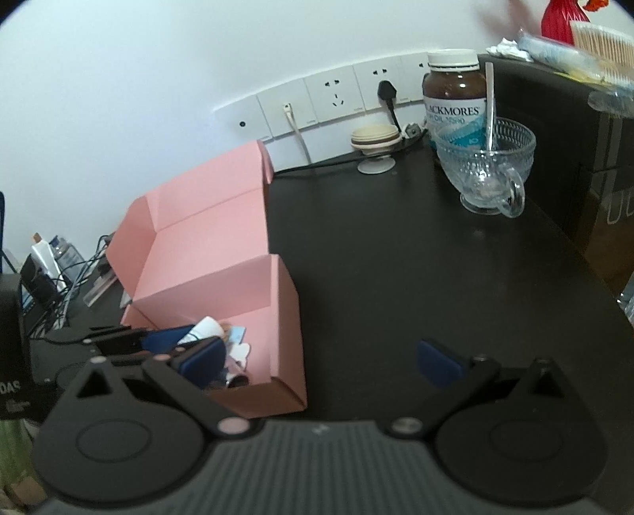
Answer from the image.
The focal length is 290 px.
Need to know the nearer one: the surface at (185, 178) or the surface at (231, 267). the surface at (231, 267)
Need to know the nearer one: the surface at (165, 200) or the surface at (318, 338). the surface at (318, 338)
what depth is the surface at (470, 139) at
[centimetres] approx. 29.7 cm
